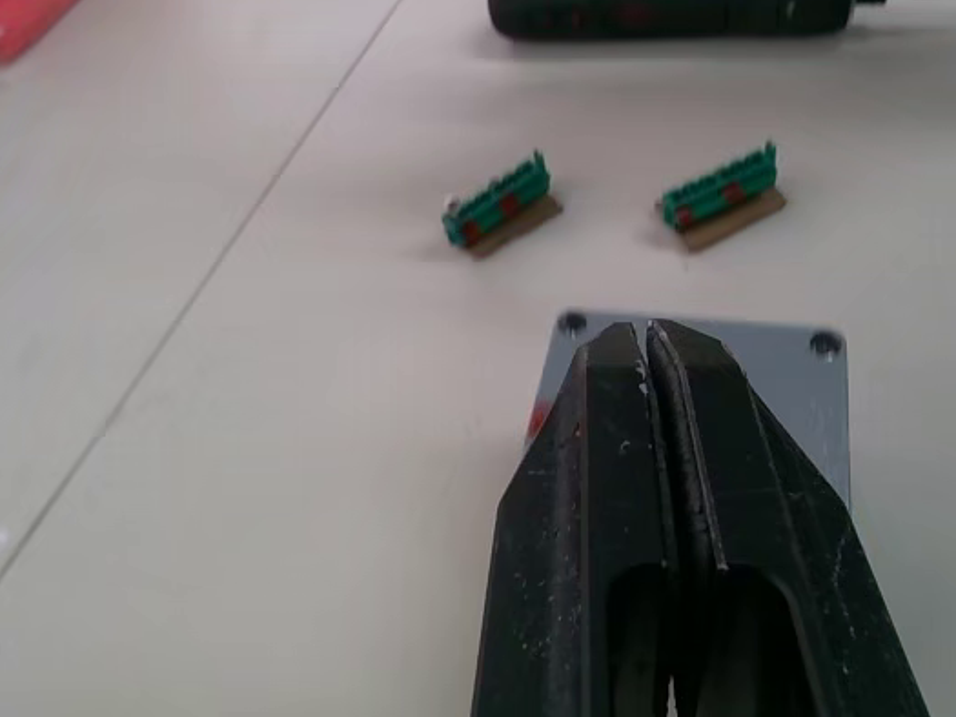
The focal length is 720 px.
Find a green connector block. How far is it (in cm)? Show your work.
Position in the image: (481, 213)
Edge pixels: (446, 235), (547, 170)
Size in the image = √((547 - 446)² + (235 - 170)²) = 120 px
Physical size ≈ 4.9 cm
Depth = focal length × physical size / size in the image = 720 × 4.9 / 120 = 29.4 cm
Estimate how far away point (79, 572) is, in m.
0.225
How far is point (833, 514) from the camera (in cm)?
6.3
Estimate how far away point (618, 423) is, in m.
0.069
